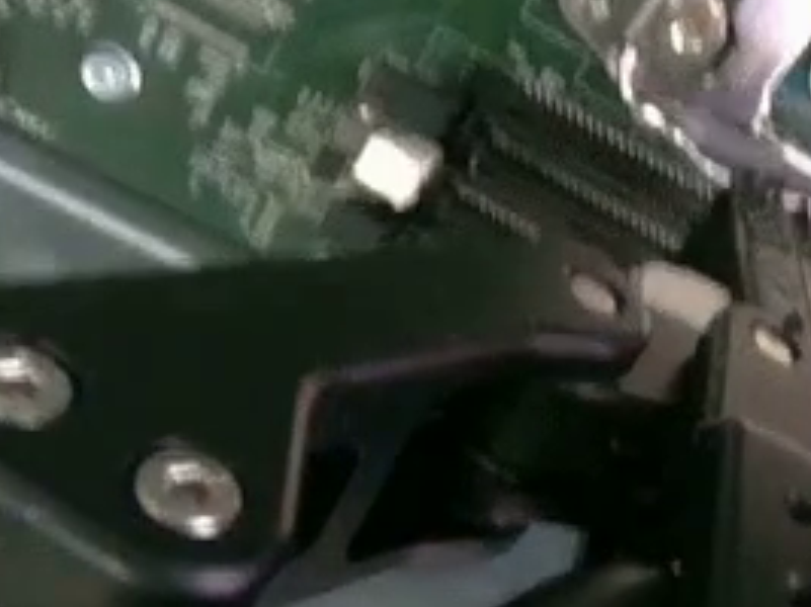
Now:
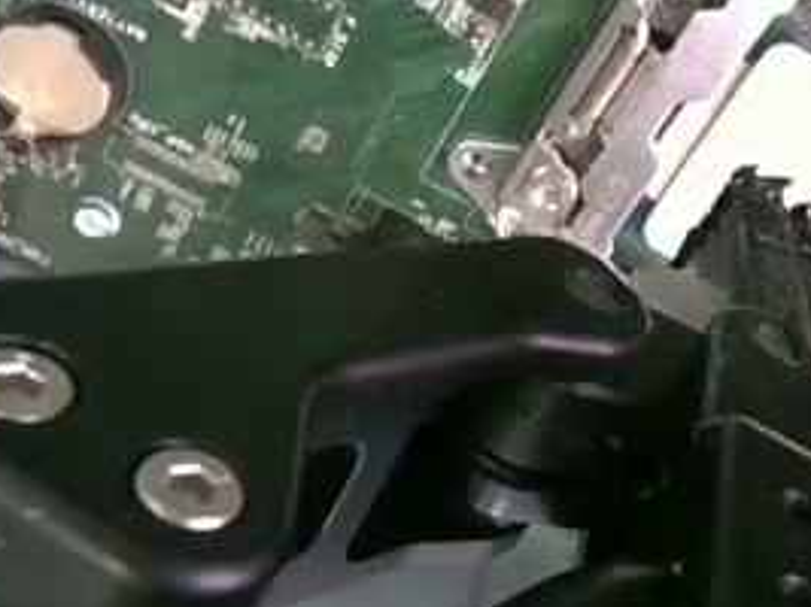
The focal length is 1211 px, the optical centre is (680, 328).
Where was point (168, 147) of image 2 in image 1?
out of view
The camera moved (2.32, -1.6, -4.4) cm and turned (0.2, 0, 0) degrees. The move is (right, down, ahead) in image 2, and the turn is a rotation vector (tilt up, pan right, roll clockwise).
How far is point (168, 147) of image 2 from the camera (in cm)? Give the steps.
In image 1: out of view, so can't triangulate
Estimated depth ≈ 20.6 cm
